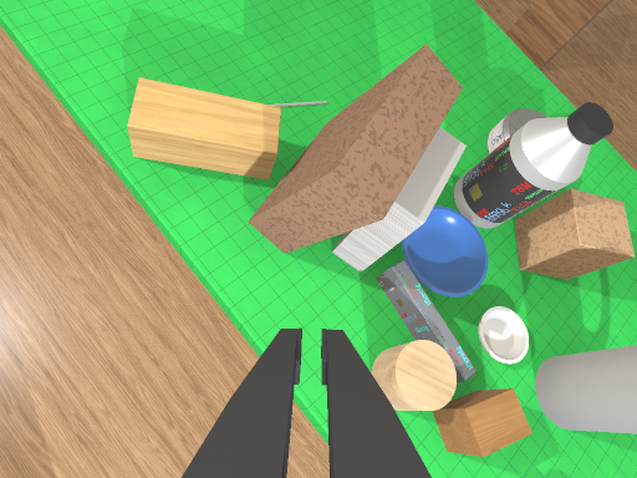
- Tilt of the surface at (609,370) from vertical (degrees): 0°
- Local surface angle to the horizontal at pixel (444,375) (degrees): 0°
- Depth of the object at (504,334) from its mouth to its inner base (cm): 0.9 cm
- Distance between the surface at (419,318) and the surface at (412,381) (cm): 5.8 cm
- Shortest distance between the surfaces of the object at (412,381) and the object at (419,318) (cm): 0.6 cm
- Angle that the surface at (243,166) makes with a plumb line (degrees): 0°
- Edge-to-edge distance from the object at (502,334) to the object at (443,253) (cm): 2.4 cm
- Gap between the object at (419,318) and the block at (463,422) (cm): 1.5 cm
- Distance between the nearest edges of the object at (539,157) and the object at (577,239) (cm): 1.1 cm
